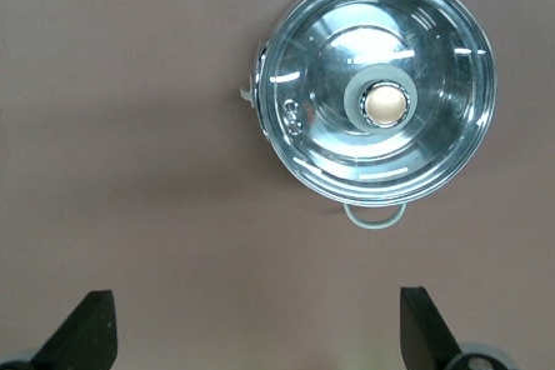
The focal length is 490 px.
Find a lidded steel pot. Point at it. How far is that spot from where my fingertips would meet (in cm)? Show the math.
Where the fingertips would meet: pixel (258, 296), depth ≈ 16.4 cm
Lidded steel pot: pixel (378, 99), depth ≈ 44.7 cm
Forward = object depth - fingertip depth = 44.7 - 16.4 = 28.3 cm
Right of the fingertips ≈ 9.2 cm
Down from the fingertips ≈ -7.9 cm
Straight-line distance = sqrt(forward^2 + right^2 + down^2) = sqrt(28.3^2 + 9.2^2 + (-7.9)^2) = 30.8 cm
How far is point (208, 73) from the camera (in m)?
0.621
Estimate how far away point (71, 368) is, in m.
0.119
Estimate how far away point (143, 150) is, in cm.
64.4
